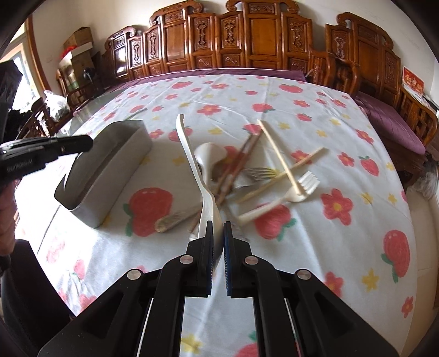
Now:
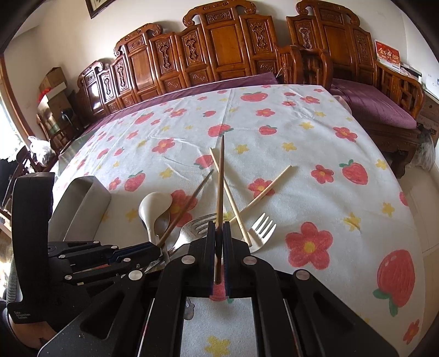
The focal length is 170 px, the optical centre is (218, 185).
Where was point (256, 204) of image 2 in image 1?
[298, 167]
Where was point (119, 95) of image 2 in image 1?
[147, 62]
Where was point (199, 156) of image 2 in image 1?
[246, 124]
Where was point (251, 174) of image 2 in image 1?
[293, 145]
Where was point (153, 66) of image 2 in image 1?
[187, 41]
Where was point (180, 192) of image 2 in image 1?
[231, 147]
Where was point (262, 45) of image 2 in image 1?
[298, 44]
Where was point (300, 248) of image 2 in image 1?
[330, 206]
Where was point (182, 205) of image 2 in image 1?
[234, 158]
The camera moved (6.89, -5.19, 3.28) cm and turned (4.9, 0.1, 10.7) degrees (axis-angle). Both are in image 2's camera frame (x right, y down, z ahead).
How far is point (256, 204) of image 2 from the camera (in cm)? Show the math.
In image 1: (298, 167)
Lens distortion: too large to triangulate
Depth ~ 20.7 cm
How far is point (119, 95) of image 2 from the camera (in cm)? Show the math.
In image 1: (147, 62)
Lens distortion: too large to triangulate
Depth ~ 121.3 cm
